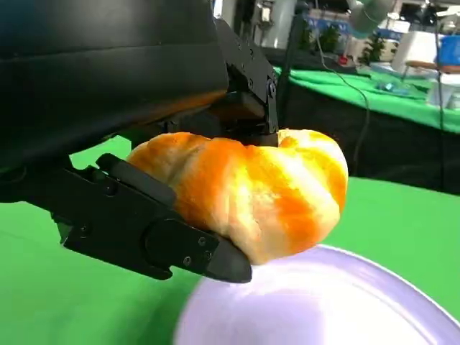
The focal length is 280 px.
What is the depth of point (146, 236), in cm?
8.5
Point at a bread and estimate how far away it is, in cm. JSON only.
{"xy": [272, 199], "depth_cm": 11.2}
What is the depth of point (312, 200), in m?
0.115
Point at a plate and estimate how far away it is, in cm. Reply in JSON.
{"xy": [323, 295], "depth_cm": 22.6}
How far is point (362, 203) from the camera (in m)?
0.387
